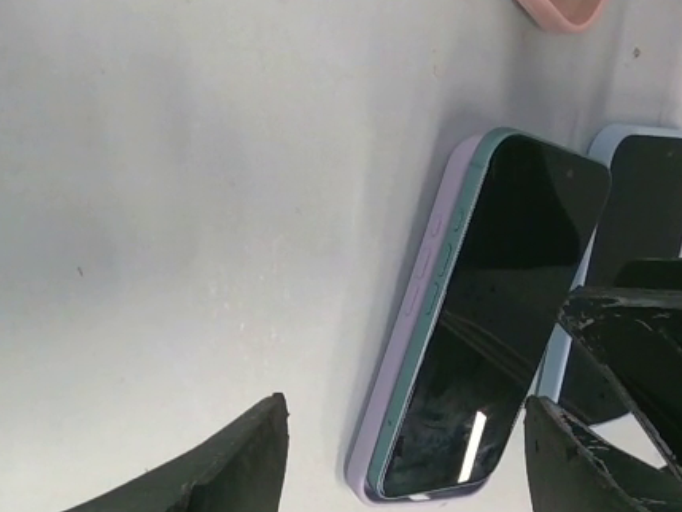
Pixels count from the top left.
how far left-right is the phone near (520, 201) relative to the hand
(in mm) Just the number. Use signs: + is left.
-41
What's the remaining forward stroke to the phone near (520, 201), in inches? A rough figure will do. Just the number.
4
